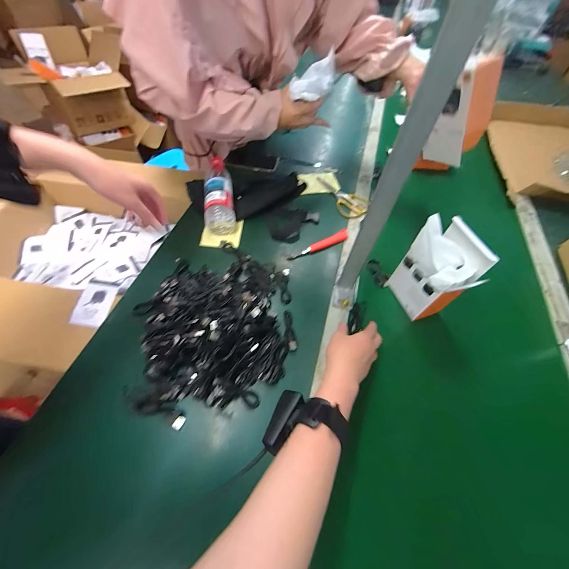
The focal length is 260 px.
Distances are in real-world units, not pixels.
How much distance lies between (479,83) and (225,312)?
58.9 centimetres

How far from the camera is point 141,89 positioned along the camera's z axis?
1.583ft

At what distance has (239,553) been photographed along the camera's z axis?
0.178m

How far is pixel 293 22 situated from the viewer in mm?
528

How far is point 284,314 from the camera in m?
0.493

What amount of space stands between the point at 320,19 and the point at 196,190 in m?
0.482

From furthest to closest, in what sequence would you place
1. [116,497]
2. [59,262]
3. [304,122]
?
[59,262]
[304,122]
[116,497]

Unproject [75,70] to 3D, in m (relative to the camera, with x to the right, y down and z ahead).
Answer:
(-1.109, -1.131, 1.360)

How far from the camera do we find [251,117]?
0.538 meters

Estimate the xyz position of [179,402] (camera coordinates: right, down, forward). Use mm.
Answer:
(-166, 186, 405)

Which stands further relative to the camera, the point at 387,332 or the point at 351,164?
the point at 351,164

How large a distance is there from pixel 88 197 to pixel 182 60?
1.937 feet

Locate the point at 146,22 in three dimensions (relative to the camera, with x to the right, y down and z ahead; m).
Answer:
(-0.222, -0.420, 0.412)

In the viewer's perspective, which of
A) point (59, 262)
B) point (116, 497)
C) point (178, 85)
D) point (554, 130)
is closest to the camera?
point (116, 497)

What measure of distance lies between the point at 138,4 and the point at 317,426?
25.61 inches

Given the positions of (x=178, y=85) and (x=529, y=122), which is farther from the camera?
(x=529, y=122)

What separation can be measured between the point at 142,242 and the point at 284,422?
707mm

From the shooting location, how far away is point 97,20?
177.7cm

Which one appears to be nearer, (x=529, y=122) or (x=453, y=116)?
(x=453, y=116)

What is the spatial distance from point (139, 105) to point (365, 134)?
168.1 centimetres

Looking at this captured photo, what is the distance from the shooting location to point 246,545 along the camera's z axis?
18.2 cm

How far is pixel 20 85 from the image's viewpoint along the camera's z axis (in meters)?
1.351

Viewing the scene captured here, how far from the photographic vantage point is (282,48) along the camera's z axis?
0.534m
